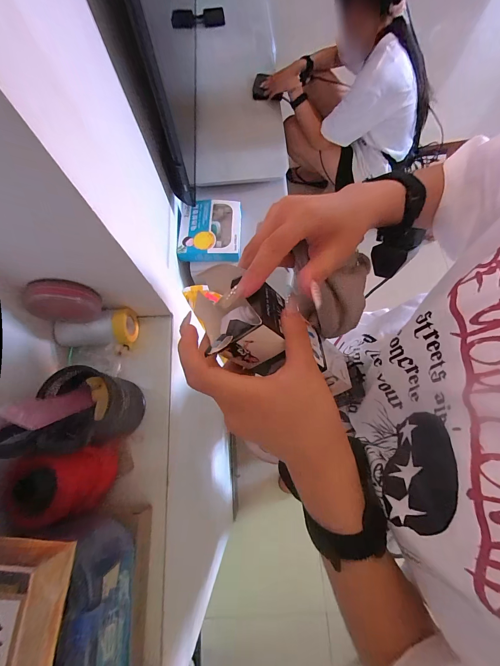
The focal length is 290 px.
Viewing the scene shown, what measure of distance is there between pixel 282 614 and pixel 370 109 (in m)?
1.916

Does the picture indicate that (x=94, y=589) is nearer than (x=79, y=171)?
Yes

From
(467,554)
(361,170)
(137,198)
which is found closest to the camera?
(467,554)

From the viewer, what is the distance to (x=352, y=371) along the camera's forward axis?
34.3 cm

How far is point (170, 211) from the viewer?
97.7 centimetres

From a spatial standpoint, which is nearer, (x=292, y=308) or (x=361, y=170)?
(x=292, y=308)

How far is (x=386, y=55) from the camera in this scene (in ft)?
3.135

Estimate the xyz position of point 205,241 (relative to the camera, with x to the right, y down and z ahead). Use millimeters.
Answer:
(-152, -311, 981)

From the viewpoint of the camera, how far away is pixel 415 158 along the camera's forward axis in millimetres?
1302

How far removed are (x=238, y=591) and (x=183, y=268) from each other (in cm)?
124.2

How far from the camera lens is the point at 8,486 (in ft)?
0.875

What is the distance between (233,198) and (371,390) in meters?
1.041

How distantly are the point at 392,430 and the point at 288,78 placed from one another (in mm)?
1487

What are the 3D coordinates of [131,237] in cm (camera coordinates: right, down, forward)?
(-41.3, -33.6, 101.1)

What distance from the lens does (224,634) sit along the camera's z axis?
1048 millimetres

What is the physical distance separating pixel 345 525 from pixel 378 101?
1355 mm

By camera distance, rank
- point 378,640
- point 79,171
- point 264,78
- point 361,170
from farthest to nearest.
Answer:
1. point 361,170
2. point 264,78
3. point 79,171
4. point 378,640

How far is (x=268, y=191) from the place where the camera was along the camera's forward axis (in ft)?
3.779

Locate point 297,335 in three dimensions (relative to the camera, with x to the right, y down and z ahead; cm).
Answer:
(3.4, 0.2, 20.5)

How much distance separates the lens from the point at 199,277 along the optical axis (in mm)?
1054

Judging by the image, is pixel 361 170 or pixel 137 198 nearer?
pixel 137 198

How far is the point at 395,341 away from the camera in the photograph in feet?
0.853

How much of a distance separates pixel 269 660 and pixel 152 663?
1.138m
